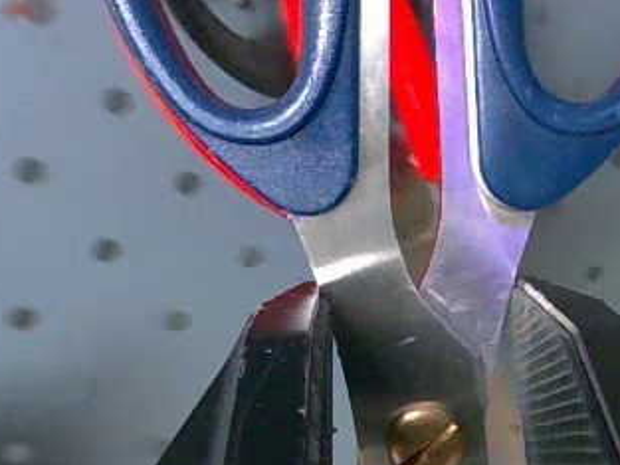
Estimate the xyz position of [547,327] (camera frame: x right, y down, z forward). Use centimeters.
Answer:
(2.7, 1.1, 8.6)

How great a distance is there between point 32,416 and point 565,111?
0.510 ft

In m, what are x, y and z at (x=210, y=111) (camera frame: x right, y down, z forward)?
(-0.011, -0.013, 0.087)

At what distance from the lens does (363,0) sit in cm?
8.5

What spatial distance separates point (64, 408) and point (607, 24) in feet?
0.574

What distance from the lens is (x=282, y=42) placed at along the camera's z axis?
17.6cm

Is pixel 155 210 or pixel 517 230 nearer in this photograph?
pixel 517 230

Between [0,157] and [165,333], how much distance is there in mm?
57

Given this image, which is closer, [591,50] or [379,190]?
[379,190]

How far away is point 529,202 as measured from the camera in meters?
0.091

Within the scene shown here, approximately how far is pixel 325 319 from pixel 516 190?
0.027 metres

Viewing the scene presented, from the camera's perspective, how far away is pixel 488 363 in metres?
0.099

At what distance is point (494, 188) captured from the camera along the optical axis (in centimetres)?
9.0

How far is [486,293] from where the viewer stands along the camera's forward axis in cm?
9.6

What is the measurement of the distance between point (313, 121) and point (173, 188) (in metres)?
0.103

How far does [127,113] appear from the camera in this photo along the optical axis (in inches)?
6.94

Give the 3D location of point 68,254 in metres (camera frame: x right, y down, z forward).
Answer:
(-0.056, 0.005, 0.184)

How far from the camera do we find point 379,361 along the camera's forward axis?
99 mm

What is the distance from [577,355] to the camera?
3.06 inches

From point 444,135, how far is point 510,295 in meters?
0.022
